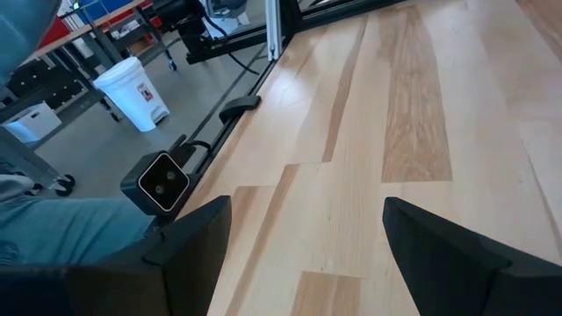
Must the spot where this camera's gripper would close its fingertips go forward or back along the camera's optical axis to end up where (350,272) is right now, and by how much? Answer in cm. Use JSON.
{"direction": "forward", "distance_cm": 6.2}

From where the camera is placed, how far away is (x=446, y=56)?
0.303 metres

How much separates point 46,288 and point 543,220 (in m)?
0.207

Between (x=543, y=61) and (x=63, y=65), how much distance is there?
12.862ft

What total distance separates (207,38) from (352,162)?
564mm

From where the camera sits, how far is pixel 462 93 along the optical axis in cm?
25.1

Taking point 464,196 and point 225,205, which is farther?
point 464,196

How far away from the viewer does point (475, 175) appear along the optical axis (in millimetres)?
186

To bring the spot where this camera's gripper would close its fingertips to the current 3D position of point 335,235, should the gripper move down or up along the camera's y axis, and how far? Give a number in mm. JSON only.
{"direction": "down", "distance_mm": 33}

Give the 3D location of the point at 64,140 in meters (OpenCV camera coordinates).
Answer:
(-2.754, -0.236, 3.590)

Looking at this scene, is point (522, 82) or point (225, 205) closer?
point (225, 205)

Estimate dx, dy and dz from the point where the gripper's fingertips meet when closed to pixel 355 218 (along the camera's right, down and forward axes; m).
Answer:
(0.041, 0.022, 0.089)

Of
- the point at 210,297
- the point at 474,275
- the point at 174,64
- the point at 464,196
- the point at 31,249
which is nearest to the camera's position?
the point at 474,275

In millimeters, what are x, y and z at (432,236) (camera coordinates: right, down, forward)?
(41, 21, 76)

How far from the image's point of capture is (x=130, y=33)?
3487 millimetres

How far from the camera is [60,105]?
3.036m

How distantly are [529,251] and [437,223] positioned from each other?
107 millimetres

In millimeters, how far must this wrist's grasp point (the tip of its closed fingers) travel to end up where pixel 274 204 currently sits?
131

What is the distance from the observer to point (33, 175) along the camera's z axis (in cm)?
235.4

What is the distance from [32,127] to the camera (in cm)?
245.9

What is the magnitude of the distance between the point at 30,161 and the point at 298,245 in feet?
9.676

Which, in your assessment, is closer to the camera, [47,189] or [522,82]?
[522,82]

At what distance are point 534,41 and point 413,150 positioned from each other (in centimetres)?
17.4

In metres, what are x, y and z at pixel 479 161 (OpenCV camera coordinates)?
(0.135, 0.002, 0.193)

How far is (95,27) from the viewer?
109.47 inches

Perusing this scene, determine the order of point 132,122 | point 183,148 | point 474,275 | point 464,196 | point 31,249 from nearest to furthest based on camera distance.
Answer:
point 474,275, point 464,196, point 183,148, point 31,249, point 132,122

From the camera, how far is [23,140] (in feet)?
8.090
